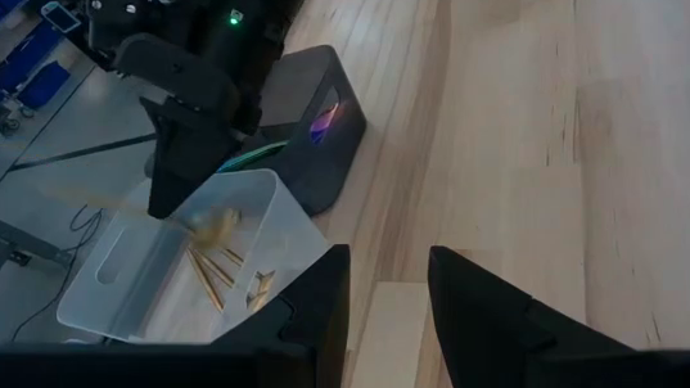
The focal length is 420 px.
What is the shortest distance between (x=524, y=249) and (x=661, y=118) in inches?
4.95

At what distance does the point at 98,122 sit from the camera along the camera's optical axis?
3.58 meters

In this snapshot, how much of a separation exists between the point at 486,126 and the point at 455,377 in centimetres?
28.1

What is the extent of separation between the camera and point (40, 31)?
4057 mm

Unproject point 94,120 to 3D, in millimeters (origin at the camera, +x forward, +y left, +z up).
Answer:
(3681, 2188, 645)

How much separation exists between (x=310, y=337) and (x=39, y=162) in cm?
457.6

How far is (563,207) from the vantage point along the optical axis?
26.4 centimetres

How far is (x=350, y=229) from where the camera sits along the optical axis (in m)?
0.34

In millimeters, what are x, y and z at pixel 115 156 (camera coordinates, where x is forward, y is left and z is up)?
(2994, 1634, 269)

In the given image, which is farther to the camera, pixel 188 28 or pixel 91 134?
pixel 91 134

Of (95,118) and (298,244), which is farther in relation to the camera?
(95,118)

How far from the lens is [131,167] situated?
2735mm

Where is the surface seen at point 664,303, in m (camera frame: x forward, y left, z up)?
(0.207, -0.165, -0.057)

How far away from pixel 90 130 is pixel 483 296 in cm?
414.9

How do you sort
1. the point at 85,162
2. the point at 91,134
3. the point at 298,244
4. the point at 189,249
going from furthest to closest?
the point at 91,134, the point at 85,162, the point at 189,249, the point at 298,244

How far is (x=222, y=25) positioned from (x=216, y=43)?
0.01 m

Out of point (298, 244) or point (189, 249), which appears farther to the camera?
point (189, 249)

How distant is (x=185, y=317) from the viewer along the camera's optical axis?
1.236 ft

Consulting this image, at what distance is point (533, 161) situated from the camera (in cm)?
29.4

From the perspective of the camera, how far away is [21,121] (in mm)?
4089

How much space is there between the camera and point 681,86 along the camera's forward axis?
0.886 feet

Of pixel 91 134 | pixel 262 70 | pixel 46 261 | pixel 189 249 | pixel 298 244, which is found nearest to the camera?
pixel 262 70

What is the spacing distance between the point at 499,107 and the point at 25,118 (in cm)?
502.6
